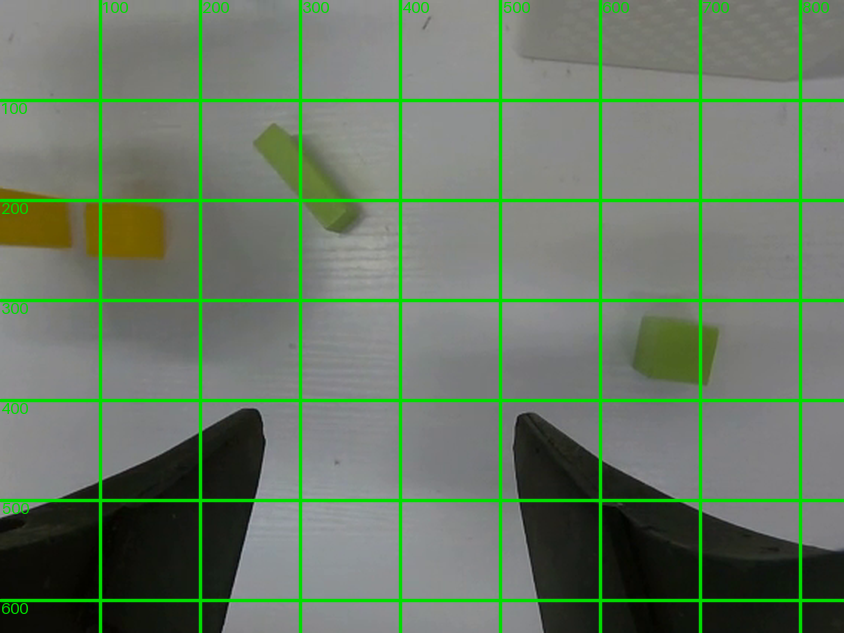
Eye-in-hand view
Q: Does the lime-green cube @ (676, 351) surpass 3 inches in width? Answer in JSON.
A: {"result": false}
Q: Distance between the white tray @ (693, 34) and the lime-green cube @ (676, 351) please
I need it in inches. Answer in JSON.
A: {"result_in": 5}
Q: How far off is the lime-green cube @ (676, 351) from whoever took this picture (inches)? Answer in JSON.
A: {"result_in": 10}
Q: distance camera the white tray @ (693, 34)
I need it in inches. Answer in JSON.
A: {"result_in": 8}
